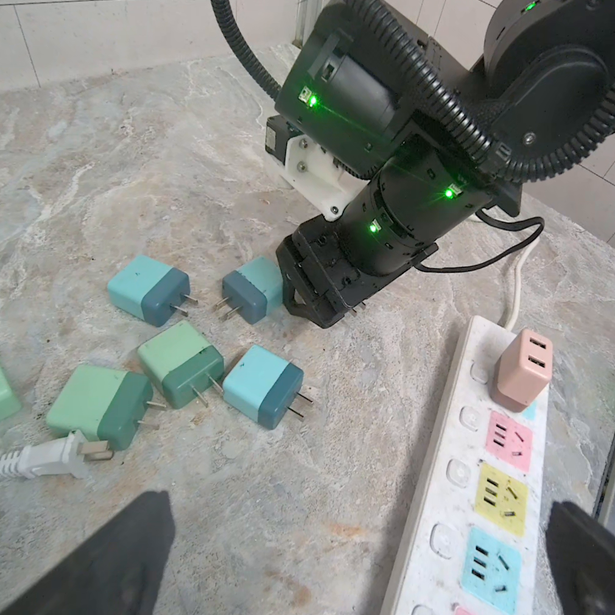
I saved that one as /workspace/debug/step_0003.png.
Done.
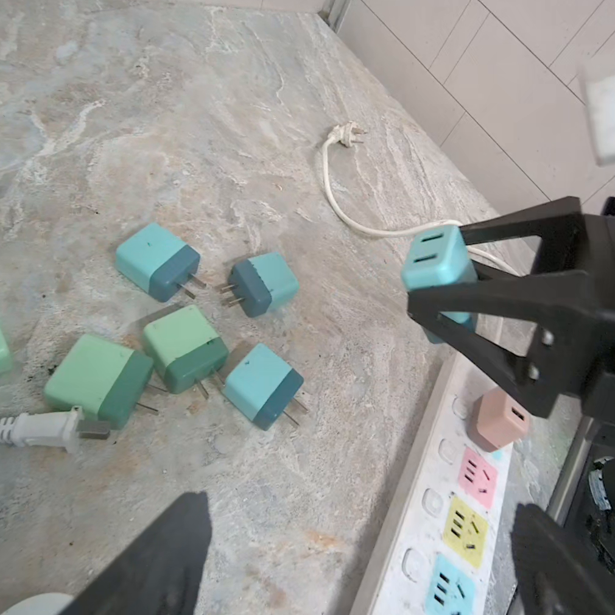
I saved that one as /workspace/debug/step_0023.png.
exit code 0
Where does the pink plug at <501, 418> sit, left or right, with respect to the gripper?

right

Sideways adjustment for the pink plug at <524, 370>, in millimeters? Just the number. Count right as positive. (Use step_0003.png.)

120

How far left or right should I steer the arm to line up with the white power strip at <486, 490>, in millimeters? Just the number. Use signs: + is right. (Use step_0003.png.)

87

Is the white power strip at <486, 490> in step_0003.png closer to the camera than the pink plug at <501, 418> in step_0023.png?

yep

